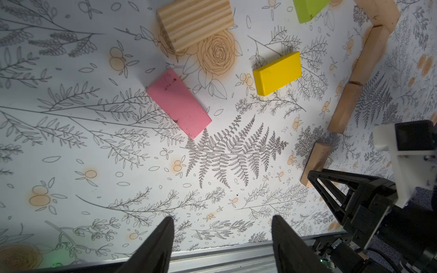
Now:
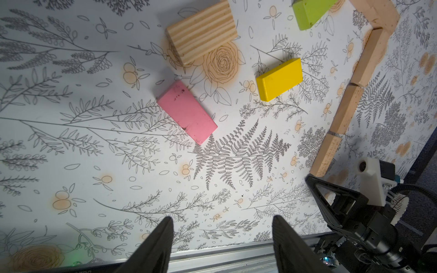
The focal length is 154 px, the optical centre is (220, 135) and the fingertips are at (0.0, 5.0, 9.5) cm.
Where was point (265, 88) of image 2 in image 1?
[262, 81]
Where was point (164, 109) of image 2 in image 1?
[155, 100]
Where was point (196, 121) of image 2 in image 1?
[189, 114]
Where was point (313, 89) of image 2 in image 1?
[311, 86]
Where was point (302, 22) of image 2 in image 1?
[302, 14]
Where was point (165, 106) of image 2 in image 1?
[155, 96]
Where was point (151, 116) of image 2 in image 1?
[140, 107]
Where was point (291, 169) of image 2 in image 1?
[288, 168]
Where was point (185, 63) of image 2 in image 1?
[177, 50]
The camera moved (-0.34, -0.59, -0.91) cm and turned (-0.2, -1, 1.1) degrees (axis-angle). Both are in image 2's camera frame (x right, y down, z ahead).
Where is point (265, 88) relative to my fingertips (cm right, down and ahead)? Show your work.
In image 1: (262, 81)
Lens distortion: small
With the camera's turn undone = (262, 81) rotated by (0.2, 1, -1.1) degrees = (264, 79)
Shift in y = 79 - 88 = -9 px, too small to triangulate
Depth ≈ 17.9 cm
Right of the camera ≈ 5.2 cm
Down from the camera ≈ -5.2 cm
Offset = (right, down, depth) - fingertips = (5.2, -5.2, 17.9) - (0.0, 5.0, 9.5) = (5.2, -10.2, 8.4) cm
Between the fingers? no
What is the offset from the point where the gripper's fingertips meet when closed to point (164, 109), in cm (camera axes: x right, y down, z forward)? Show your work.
In image 1: (155, 100)
Lens distortion: small
With the camera's turn undone = (155, 100) rotated by (0.2, 1, -1.1) degrees = (157, 101)
Shift in y = 101 - 109 = -8 px, too small to triangulate
Depth ≈ 14.2 cm
Right of the camera = (x - centre x) · depth / focal length = (164 - 220) · 14.2 / 154 = -5.2 cm
Down from the camera = (y - centre y) · depth / focal length = (109 - 135) · 14.2 / 154 = -2.4 cm
Offset = (right, down, depth) - fingertips = (-5.2, -2.4, 14.2) - (0.0, 5.0, 9.5) = (-5.2, -7.4, 4.7) cm
Between the fingers? no
